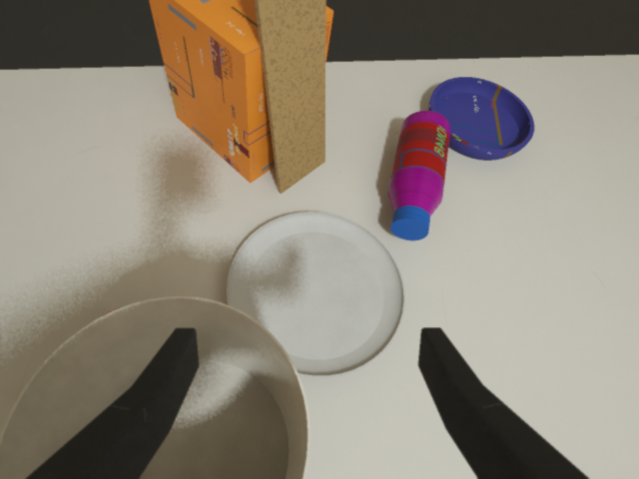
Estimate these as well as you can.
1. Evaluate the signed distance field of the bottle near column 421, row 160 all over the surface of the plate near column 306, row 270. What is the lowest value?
1.2 cm
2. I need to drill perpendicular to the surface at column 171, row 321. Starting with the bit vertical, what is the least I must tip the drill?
90°
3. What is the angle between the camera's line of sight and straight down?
31°
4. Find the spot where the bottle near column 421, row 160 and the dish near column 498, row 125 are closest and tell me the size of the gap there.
0.7 cm
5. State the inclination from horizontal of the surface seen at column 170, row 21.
90°
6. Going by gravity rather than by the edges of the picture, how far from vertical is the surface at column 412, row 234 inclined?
0°
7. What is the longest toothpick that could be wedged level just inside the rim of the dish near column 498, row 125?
10.0 cm
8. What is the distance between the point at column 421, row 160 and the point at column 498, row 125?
15.1 cm
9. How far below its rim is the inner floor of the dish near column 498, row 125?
1.4 cm
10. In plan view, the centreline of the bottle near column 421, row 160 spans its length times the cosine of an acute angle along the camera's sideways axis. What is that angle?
76°
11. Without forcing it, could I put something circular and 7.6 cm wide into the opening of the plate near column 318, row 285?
yes
